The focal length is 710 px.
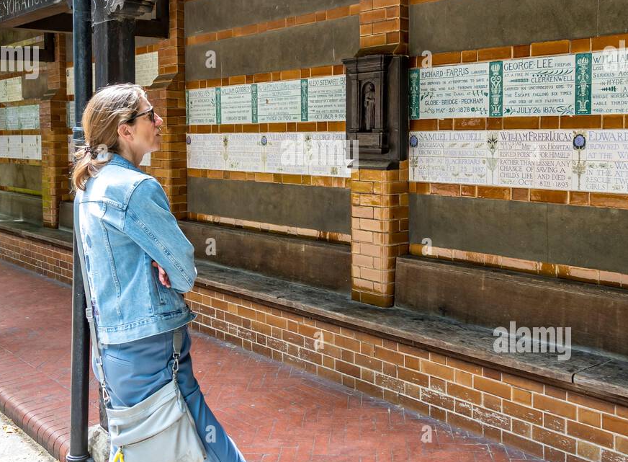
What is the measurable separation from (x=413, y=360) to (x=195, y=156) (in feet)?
14.7

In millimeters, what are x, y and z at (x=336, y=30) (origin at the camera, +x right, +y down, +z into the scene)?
(219, -1930, 6772)

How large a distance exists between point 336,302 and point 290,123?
2041 mm

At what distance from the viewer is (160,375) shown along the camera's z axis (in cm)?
255

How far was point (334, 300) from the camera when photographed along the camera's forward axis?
6514mm

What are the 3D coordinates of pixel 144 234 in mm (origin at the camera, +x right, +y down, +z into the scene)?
(-588, 11, 2485)

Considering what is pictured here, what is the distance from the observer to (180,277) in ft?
8.29

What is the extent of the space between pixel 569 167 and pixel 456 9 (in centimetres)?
163

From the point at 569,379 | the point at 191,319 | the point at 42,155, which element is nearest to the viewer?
the point at 191,319

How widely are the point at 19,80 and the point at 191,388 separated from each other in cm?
1258

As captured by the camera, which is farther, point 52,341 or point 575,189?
point 52,341

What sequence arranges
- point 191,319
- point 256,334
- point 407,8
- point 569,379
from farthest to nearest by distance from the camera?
point 256,334 > point 407,8 > point 569,379 > point 191,319

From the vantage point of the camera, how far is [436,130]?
5862 millimetres

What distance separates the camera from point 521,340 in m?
5.10

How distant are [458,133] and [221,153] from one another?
3.56m

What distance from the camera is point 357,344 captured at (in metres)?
5.98

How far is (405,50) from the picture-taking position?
236 inches

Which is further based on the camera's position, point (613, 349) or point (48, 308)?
point (48, 308)

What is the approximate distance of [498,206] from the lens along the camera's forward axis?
5.50m

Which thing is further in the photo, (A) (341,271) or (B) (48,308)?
(B) (48,308)

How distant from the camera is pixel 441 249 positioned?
597 cm

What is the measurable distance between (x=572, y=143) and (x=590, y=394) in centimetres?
169

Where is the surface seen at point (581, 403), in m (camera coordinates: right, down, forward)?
(1.65, 1.06, 4.45)
